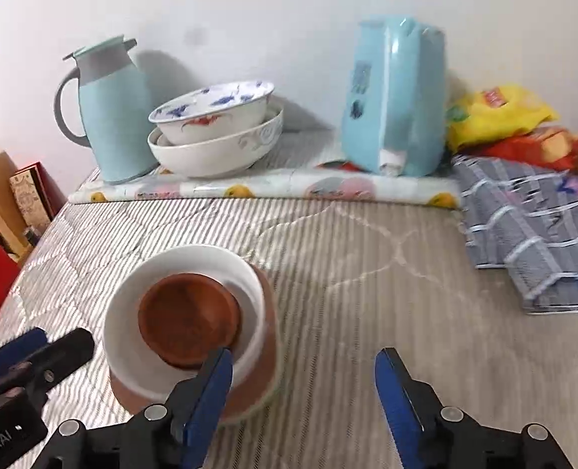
> If you measured straight from the spot at x=336, y=451 to the spot at x=333, y=84 with a ruler, what would you get?
Options: 12.8 centimeters | 6.6 centimeters | 25.0 centimeters | 48.8 centimeters
48.8 centimeters
> How much farther into the scene does the spot at x=333, y=84 lie than the spot at x=389, y=328?
Options: 21.0 centimeters | 75.9 centimeters | 39.9 centimeters
21.0 centimeters
> What's the depth of the spot at x=469, y=325 in this frame?
Options: 12.5 centimeters | 44.5 centimeters | 23.6 centimeters | 6.7 centimeters
23.6 centimeters
> Which of the spot at x=336, y=451 or the spot at x=240, y=180 is the shorter distance from the camera?
Options: the spot at x=336, y=451 | the spot at x=240, y=180
the spot at x=336, y=451
> Estimate how far from the lens the spot at x=362, y=325 is.
Options: 5.6 centimeters | 53.2 centimeters | 25.1 centimeters | 11.9 centimeters
25.1 centimeters
> Roughly how far is the spot at x=240, y=180 from the spot at x=469, y=325 in the actual scene?
Options: 50.1 centimeters | 30.3 centimeters | 82.8 centimeters
30.3 centimeters
